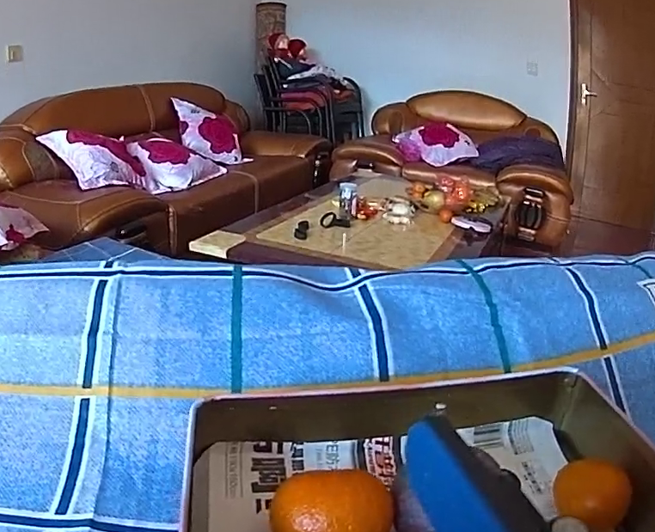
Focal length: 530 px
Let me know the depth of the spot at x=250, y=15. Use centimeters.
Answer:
Its depth is about 405.7cm.
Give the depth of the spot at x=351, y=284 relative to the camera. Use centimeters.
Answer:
Its depth is about 33.0cm.
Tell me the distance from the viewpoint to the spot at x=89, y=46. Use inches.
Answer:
Estimated at 102.4in.
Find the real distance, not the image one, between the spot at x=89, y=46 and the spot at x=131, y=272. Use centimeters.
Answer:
Roughly 288.8cm in a straight line.
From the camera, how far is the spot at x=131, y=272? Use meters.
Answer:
About 0.296m from the camera.
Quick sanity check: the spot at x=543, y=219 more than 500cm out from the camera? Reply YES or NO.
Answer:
NO
